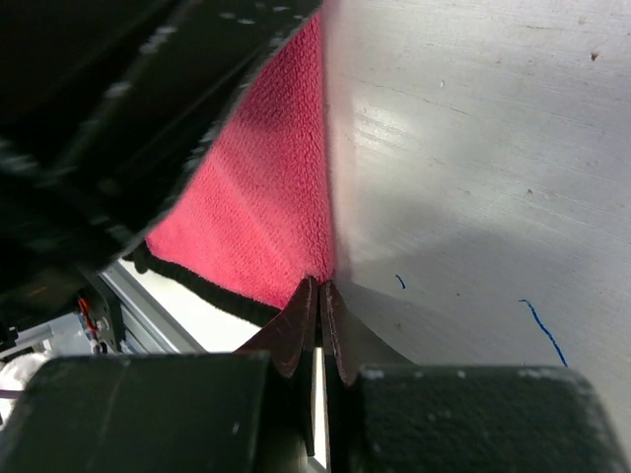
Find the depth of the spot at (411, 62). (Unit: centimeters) 10.1 centimeters
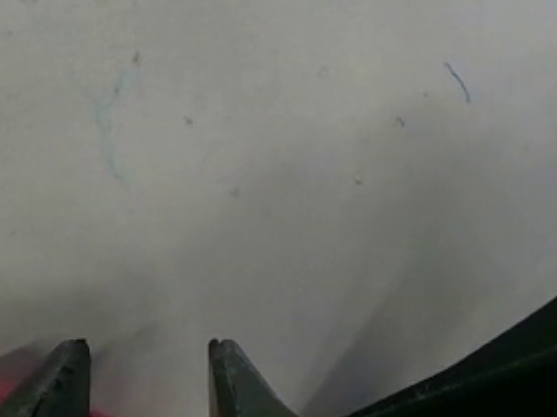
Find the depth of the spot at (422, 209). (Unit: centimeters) 27.3 centimeters
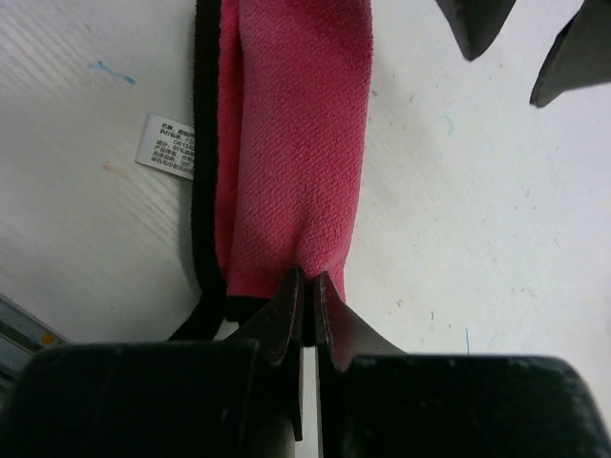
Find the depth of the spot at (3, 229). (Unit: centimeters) 12.5 centimeters
